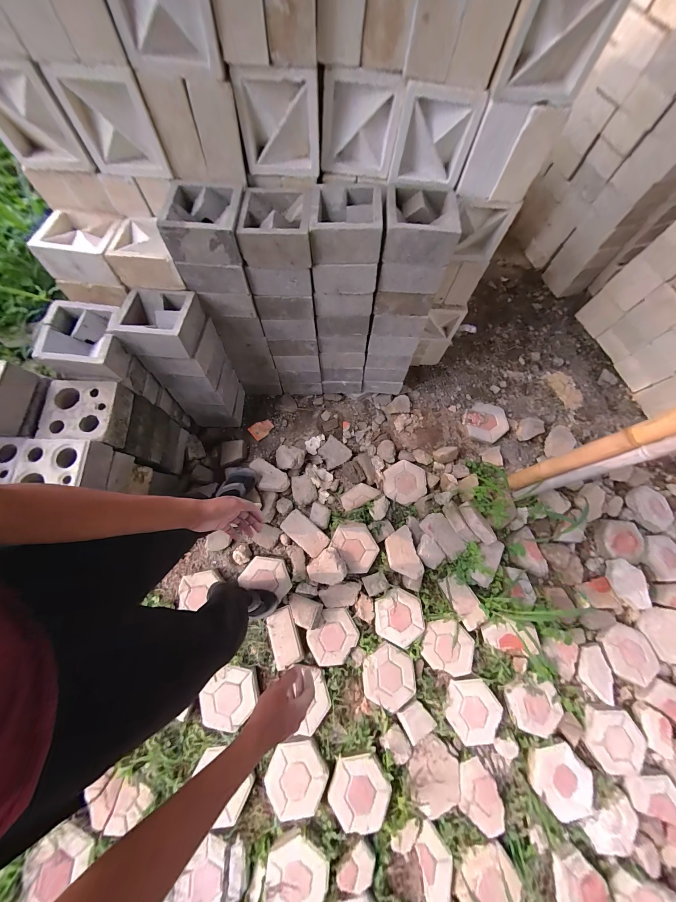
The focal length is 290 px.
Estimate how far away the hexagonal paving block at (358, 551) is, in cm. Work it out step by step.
Edges: (339, 524), (367, 572)
Actual span ≈ 24.6 cm
Span in the image = √((367 − 339)² + (572 − 524)²) = 56 px
Distance = focal length × actual span / span in the image = 290 × 24.6 / 56 = 127.4 cm
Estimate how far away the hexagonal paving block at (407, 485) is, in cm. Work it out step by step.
Edges: (405, 460), (405, 506)
Actual span ≈ 22.0 cm
Span in the image = 506 − 460 = 46 px
Distance = focal length × actual span / span in the image = 290 × 22.0 / 46 = 138.7 cm
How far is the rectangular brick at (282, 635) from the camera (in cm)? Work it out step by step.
Edges: (277, 610), (291, 667)
Actual span ≈ 23.8 cm
Span in the image = √((291 − 277)² + (667 − 610)²) = 59 px
Distance = focal length × actual span / span in the image = 290 × 23.8 / 59 = 117.0 cm
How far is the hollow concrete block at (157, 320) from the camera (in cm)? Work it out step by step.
Edges: (109, 324), (205, 324)
Actual span ≈ 30.4 cm
Span in the image = 205 − 109 = 96 px
Distance = focal length × actual span / span in the image = 290 × 30.4 / 96 = 91.8 cm
